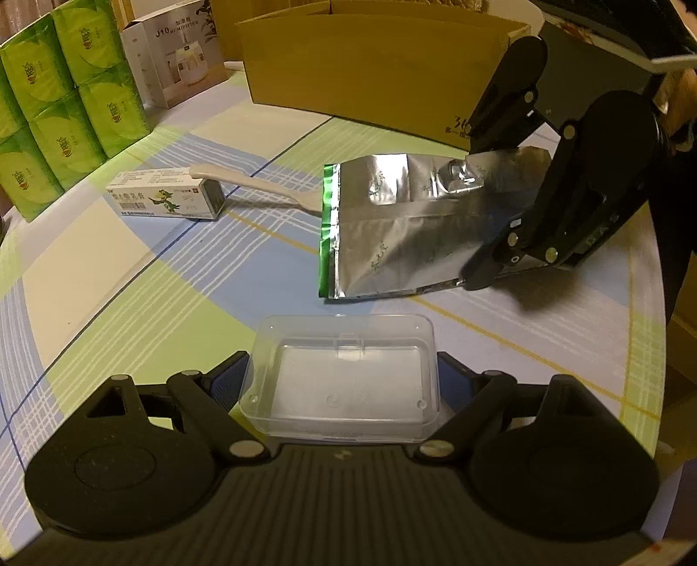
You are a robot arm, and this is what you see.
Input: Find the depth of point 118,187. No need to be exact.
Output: 0.24 m
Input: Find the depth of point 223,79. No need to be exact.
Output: 0.50 m
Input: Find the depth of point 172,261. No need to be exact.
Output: 0.23 m
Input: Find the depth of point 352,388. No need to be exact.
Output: 0.14 m
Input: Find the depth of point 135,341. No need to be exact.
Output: 0.19 m
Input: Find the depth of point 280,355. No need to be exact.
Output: 0.15 m
